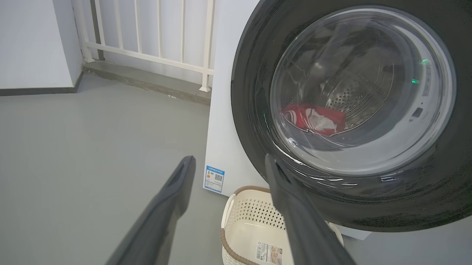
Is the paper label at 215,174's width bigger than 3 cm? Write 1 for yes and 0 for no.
1
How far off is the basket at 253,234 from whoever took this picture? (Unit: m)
0.525 m
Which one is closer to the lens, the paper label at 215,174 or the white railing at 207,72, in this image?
the paper label
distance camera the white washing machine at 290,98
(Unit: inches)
18.1 in
